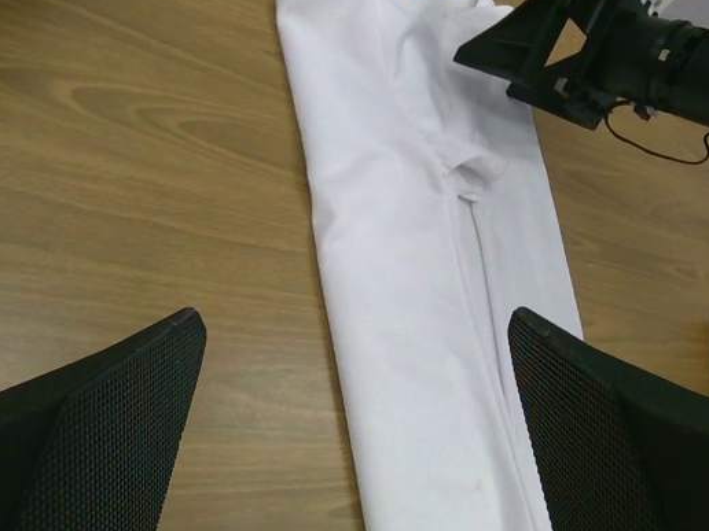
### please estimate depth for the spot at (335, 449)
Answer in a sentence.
From where the picture was taken, the spot at (335, 449) is about 12.1 inches away.

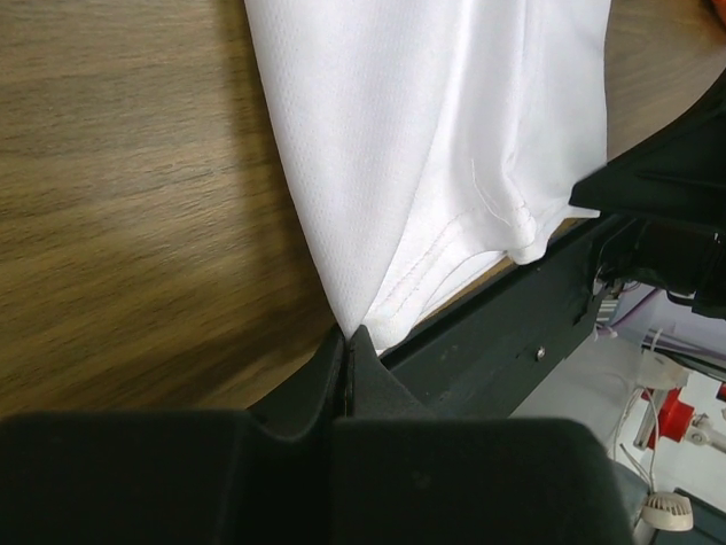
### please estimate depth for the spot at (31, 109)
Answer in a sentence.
From where the picture was taken, the spot at (31, 109) is about 3.4 inches away.

